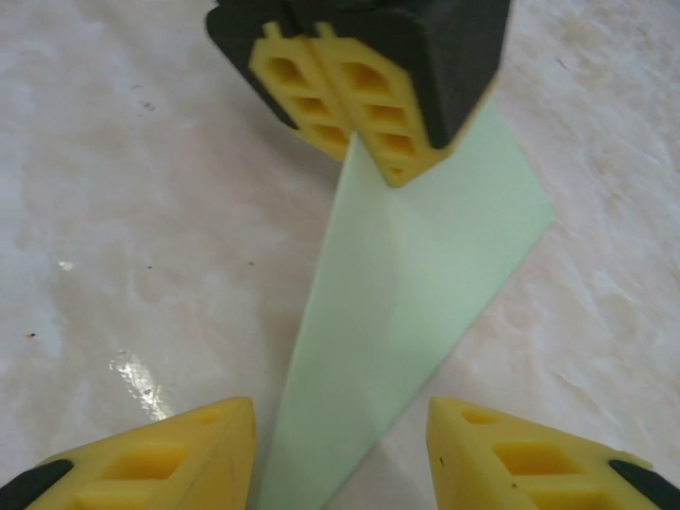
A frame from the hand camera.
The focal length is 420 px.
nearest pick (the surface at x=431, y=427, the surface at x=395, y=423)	The surface at x=431, y=427.
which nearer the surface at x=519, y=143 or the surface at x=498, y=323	The surface at x=498, y=323.
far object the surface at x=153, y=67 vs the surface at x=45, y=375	The surface at x=153, y=67.
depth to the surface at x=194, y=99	0.16 m.
